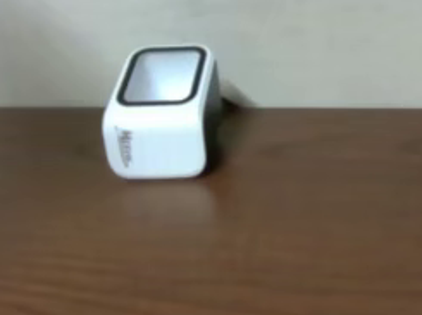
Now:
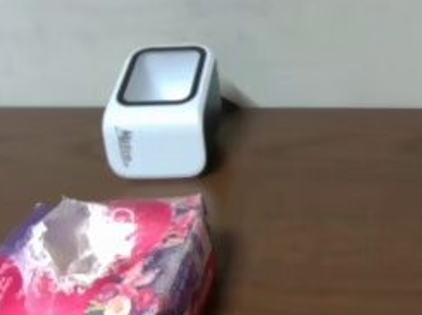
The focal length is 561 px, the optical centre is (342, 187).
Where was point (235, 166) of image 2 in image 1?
[235, 166]
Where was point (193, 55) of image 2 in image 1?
[193, 55]
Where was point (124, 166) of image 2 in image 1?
[125, 166]
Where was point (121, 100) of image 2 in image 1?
[121, 100]
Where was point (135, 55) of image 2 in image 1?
[135, 55]
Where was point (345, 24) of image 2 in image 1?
[345, 25]
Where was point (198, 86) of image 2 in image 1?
[199, 87]
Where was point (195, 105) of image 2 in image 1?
[195, 106]
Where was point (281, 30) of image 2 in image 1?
[281, 30]
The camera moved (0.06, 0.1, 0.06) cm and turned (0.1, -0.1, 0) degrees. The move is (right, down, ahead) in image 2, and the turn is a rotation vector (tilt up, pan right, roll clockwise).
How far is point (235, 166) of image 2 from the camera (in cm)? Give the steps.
Match in image 1: (235, 166)
Lens distortion: small
Corrected for the turn = (235, 166) rotated by (-0.1, 0.1, 0) degrees = (236, 167)
Shift in x = 236 - 235 = 1 px, too small to triangulate
Depth by eye: about 51.5 cm
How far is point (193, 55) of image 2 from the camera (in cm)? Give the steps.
Match in image 1: (193, 55)
Lens distortion: small
Corrected for the turn = (193, 55) rotated by (-0.1, 0.1, 0) degrees = (194, 56)
Shift in x = 194 - 193 = 1 px, too small to triangulate
Depth by eye: about 52.4 cm
